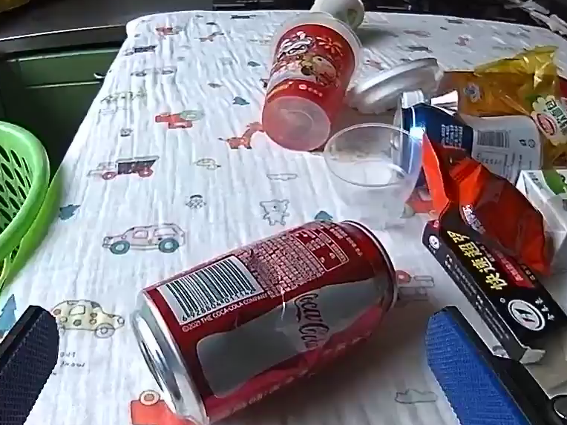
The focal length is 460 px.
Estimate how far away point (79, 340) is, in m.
0.227
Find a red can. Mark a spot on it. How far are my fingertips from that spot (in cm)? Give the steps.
Where the fingertips would meet: pixel (242, 301), depth ≈ 13.1 cm
Red can: pixel (252, 320), depth ≈ 17.0 cm
Forward = object depth - fingertip depth = 17.0 - 13.1 = 3.9 cm
Right of the fingertips ≈ 0.4 cm
Down from the fingertips ≈ 1.8 cm
Straight-line distance = √(forward² + right² + down²) = √(3.9² + 0.4² + 1.8²) = 4.3 cm
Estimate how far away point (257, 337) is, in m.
0.170
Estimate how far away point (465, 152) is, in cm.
26.2
